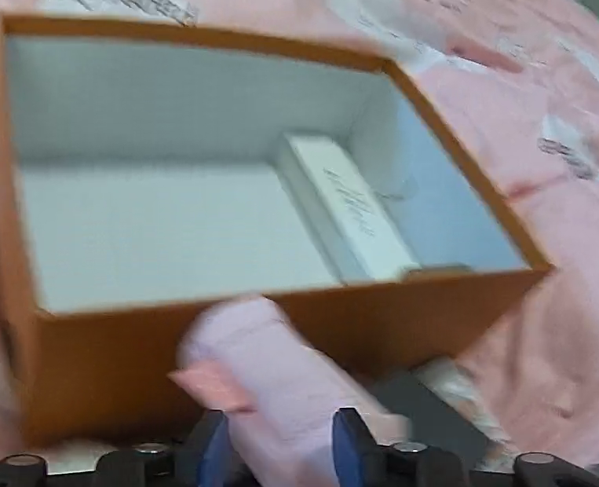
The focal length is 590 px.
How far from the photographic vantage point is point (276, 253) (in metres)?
0.416

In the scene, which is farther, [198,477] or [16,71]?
[16,71]

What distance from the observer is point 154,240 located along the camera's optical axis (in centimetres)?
37.8

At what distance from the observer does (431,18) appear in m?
0.711

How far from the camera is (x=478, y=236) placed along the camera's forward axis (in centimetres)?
38.3

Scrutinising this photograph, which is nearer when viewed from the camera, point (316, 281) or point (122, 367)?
point (122, 367)

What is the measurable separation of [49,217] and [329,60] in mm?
227

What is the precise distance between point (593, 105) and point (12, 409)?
0.945 m

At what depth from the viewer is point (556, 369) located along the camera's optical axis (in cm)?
37.8

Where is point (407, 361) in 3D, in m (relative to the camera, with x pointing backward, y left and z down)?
(-0.346, -0.065, 0.071)

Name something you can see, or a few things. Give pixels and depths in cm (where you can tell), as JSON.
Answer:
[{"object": "pink fabric pouch", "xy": [283, 397]}, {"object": "orange box", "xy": [95, 373], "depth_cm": 21.1}, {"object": "slim white box", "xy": [354, 208], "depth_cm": 43.4}]

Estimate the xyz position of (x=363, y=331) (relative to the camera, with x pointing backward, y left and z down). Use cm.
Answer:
(-28.4, -3.1, 4.3)

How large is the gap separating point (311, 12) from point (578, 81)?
1.914ft

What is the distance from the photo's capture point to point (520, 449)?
1.149 feet

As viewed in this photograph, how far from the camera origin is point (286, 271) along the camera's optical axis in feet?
1.337

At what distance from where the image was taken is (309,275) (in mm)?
414

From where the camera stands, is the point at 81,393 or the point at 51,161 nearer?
the point at 81,393

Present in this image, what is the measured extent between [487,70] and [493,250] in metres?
0.432
